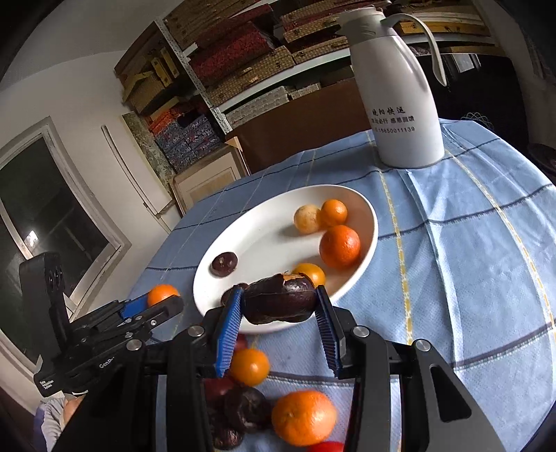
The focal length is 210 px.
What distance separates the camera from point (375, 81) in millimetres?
249

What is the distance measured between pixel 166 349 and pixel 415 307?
190 millimetres

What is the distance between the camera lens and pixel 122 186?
44.56 inches

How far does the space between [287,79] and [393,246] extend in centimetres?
120.4

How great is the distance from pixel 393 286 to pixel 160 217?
156.8 cm

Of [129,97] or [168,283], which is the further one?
[129,97]

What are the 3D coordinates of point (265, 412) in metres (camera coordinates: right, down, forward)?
(-0.011, 0.142, 0.130)

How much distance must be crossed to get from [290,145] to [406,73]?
96.5cm

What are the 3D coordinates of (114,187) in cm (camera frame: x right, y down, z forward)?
(-108.7, -32.2, 107.7)

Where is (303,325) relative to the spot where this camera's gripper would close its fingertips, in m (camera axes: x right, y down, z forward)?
(0.023, 0.053, 0.073)

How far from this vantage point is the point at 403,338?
0.141 m

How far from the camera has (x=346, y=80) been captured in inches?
32.99

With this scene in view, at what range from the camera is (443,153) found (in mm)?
289

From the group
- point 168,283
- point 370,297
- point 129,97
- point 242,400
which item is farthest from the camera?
point 129,97

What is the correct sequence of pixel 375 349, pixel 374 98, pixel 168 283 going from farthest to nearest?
1. pixel 168 283
2. pixel 374 98
3. pixel 375 349

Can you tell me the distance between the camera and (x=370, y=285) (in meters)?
0.200

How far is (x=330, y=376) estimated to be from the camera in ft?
0.488

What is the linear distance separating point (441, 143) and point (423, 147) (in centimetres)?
6.0

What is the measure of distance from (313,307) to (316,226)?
189 mm

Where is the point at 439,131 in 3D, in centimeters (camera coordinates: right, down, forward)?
(28.5, -18.7, 26.7)

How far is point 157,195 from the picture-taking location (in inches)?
54.32

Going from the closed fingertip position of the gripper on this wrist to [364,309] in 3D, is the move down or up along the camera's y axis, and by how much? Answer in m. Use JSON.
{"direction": "down", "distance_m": 0.033}

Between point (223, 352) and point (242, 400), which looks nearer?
point (223, 352)

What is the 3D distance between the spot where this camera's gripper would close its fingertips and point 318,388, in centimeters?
9.7

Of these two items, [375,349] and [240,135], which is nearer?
[375,349]

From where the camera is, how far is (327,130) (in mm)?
1029

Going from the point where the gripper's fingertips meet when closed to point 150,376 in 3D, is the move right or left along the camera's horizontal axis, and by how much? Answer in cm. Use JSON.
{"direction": "left", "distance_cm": 4.8}
